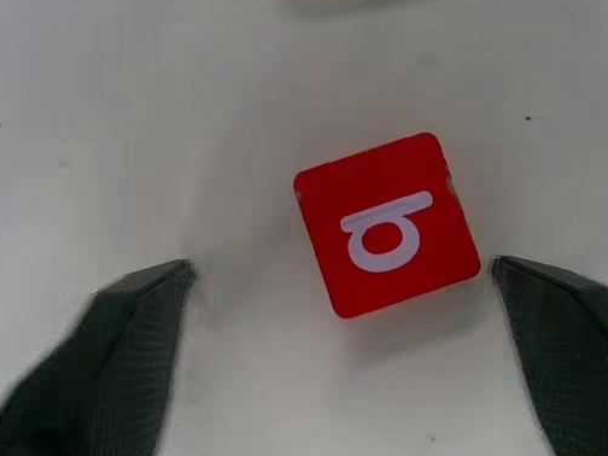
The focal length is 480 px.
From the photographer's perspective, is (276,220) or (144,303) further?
(276,220)

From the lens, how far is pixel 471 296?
0.108 m

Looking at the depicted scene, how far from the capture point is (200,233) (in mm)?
111

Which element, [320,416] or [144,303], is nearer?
[144,303]

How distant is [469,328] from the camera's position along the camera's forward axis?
0.349 ft

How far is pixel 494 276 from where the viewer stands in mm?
107

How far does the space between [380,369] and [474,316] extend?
25mm

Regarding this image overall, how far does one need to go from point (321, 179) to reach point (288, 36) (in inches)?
1.57

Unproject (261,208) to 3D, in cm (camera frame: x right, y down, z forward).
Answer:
(-1.0, -0.5, 11.1)

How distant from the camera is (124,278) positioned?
89 millimetres

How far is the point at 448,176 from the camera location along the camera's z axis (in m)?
0.098

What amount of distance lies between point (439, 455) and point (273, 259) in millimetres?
57

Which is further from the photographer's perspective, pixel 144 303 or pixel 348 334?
pixel 348 334

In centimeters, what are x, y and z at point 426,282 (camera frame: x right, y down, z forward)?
(2.5, 1.1, 9.6)

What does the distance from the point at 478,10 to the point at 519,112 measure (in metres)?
0.027

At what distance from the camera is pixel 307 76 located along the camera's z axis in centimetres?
11.4

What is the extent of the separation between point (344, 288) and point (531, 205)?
5.1cm

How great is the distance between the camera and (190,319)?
10.8cm

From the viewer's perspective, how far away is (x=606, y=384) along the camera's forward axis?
64mm

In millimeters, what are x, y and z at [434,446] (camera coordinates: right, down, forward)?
(29, 48, 103)

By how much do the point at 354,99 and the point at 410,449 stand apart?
3.20 inches
